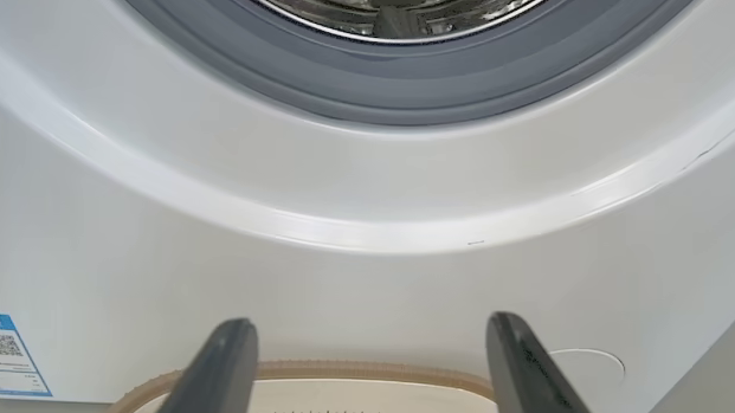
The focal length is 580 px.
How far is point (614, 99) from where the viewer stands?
30.5cm

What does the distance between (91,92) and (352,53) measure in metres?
0.128

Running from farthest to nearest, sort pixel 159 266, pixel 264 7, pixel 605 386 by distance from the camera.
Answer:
pixel 605 386 → pixel 159 266 → pixel 264 7

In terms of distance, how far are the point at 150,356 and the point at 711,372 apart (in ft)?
1.772

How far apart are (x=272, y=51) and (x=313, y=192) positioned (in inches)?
3.38

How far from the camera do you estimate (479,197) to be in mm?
345

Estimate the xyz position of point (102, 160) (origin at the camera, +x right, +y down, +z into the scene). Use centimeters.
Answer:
(-13.5, -2.3, 30.2)

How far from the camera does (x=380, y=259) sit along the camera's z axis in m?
0.355

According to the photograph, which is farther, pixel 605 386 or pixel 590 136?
pixel 605 386

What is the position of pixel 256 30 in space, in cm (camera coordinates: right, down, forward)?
(-5.3, -8.3, 28.2)

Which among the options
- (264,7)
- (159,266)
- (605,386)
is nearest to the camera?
(264,7)

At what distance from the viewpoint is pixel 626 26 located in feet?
0.919

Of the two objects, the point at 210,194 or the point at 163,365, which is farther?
the point at 163,365

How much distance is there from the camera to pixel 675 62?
0.290 m

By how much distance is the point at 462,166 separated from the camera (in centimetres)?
33.2

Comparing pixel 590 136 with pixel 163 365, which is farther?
pixel 163 365

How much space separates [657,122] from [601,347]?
0.623 feet

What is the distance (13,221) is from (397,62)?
8.90 inches

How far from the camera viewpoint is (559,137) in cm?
31.9

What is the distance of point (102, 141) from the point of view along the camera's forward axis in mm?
303

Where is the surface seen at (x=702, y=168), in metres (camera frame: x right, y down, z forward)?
(0.182, -0.020, 0.312)

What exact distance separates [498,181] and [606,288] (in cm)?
11.4

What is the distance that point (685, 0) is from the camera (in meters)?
0.270
